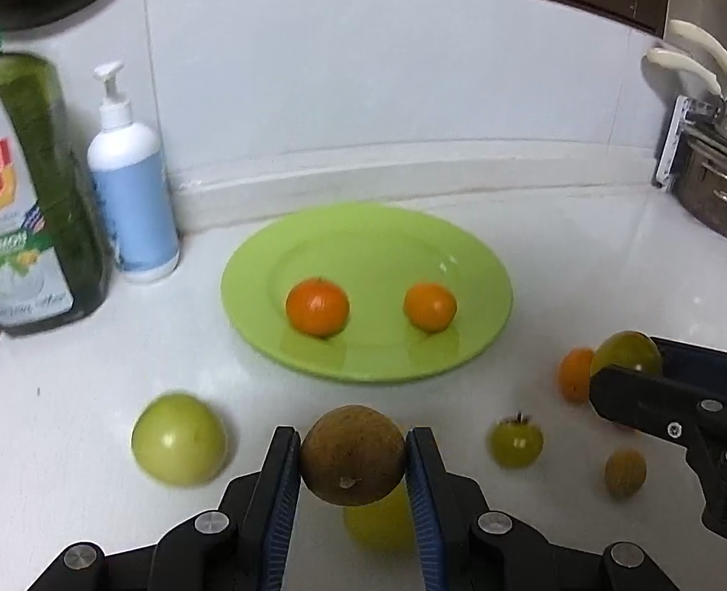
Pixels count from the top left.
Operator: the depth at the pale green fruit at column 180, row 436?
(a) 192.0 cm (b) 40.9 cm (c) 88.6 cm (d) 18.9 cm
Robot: (d)
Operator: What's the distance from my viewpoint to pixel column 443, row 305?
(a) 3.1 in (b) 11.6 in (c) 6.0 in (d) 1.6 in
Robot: (b)
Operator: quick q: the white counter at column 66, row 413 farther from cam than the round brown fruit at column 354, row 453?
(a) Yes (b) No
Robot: (a)
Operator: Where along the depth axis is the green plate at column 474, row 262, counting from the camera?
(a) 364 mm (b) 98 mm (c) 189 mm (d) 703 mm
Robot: (a)
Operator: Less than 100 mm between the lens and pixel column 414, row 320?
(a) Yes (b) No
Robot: (b)
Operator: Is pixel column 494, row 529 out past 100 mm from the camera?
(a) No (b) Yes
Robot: (a)
